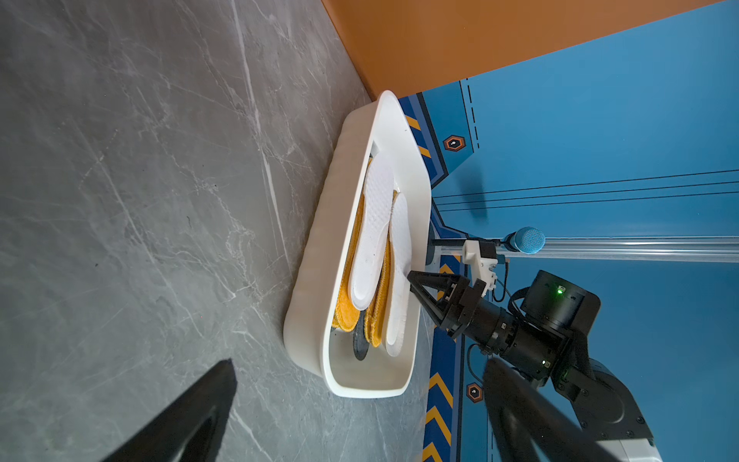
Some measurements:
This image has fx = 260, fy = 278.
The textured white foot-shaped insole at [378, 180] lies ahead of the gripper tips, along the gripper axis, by 11.7 in.
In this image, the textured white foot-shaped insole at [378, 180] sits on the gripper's right.
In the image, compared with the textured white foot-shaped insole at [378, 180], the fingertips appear lower.
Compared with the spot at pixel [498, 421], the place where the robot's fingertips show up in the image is higher.
